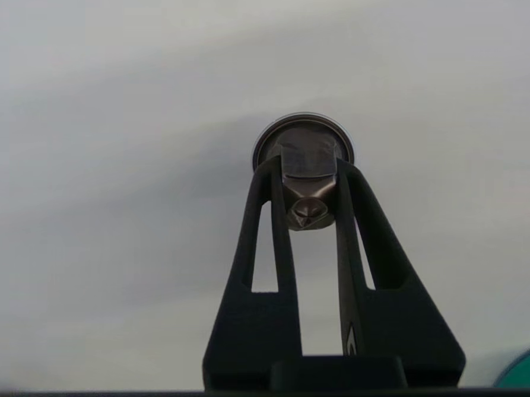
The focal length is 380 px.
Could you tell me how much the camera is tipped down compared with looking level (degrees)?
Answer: 69 deg
